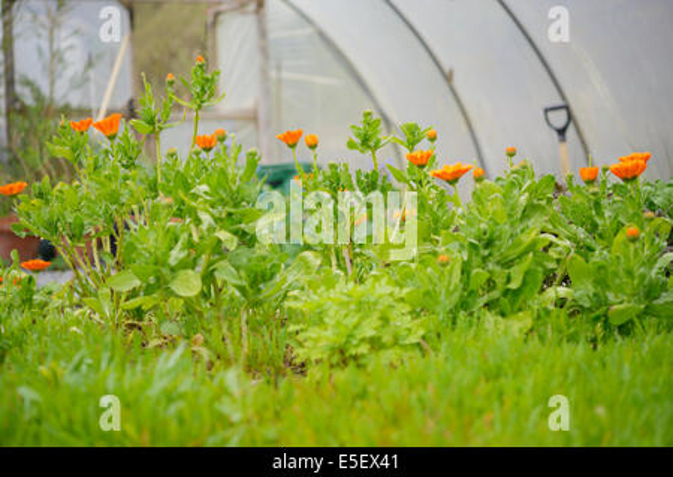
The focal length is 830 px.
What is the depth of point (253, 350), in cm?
114.4
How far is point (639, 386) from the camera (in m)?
0.941
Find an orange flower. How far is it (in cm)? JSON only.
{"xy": [452, 172], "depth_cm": 120.0}
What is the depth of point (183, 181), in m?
1.153
